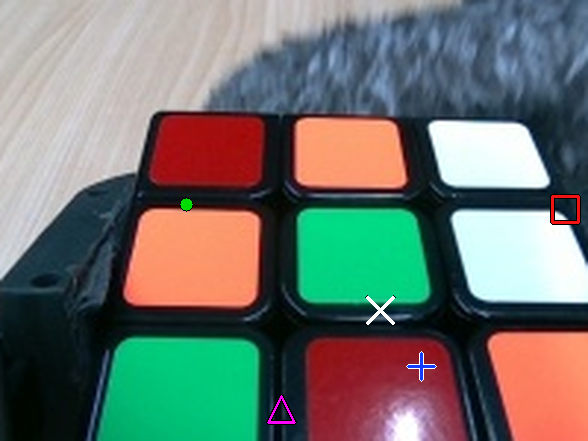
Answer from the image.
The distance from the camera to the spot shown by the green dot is 9 cm.
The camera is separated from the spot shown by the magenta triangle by 7 cm.
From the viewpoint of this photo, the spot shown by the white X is 8 cm away.
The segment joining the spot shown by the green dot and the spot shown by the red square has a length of 5 cm.
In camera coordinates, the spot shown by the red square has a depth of 9 cm.
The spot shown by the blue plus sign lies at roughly 7 cm from the camera.
